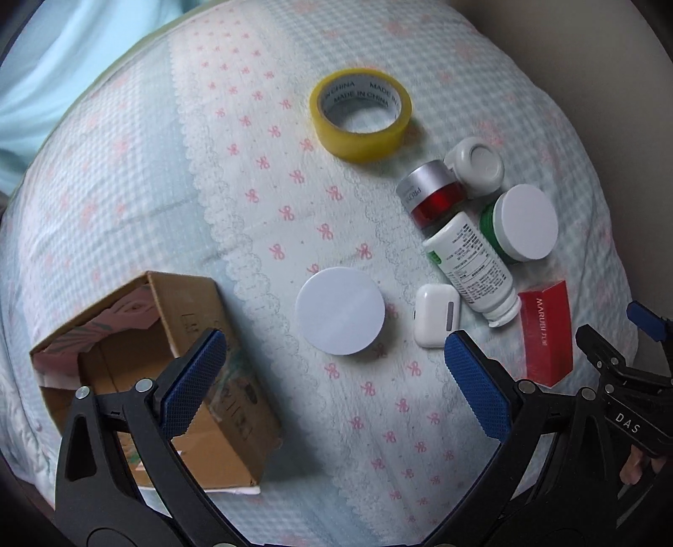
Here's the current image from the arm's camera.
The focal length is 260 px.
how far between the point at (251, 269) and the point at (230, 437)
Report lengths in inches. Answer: 5.9 inches
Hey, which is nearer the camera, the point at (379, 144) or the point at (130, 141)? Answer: the point at (379, 144)
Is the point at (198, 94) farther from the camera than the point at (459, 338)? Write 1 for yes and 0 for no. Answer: 1
